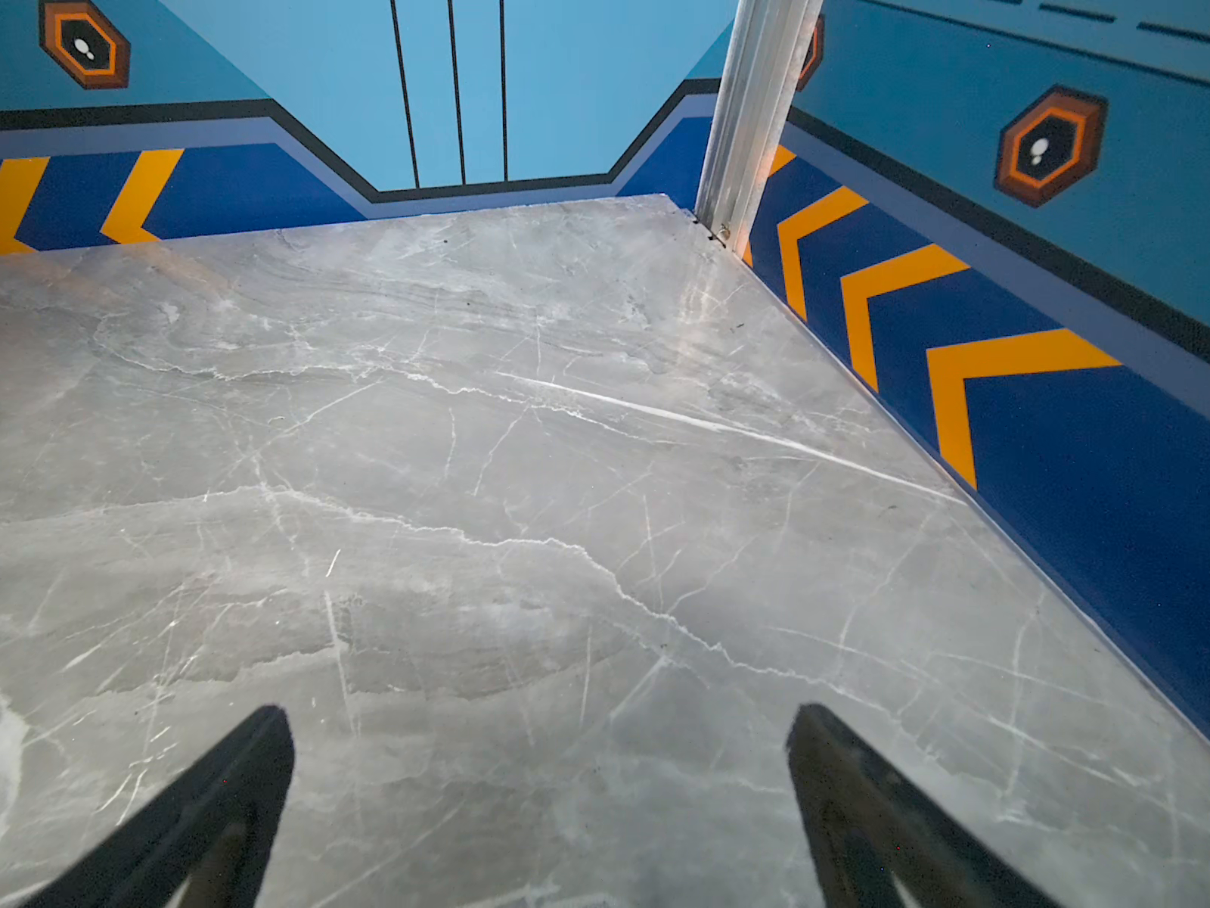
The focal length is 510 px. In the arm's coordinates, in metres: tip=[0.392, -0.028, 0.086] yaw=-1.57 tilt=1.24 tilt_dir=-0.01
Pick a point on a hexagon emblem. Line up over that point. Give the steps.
Hexagon emblem: pixel (1048, 144)
Spot straight below the gripper: (529, 822)
Gap right in the picture ≈ 0.243 m
Gap up in the picture ≈ 0.227 m
Picture right, in the arm's axes = (cos(yaw), sin(yaw)) = (cos(-1.57), sin(-1.57)) = (0.001, -1.000)
Picture up, in the arm's axes = (-sin(yaw), cos(yaw)) = (1.000, 0.001)
Move = gap right * picture right + gap up * picture up = 0.243 * (0.001, -1.000) + 0.227 * (1.000, 0.001) = (0.227, -0.243) m
Goal = tip + move = (0.392, -0.028) + (0.227, -0.243) = (0.619, -0.271) m
Distance to move = sqrt(0.227^2 + (-0.243)^2) = 0.333 m
Lined up already (within 0.02 m)? 0.333 >= 0.02, so no
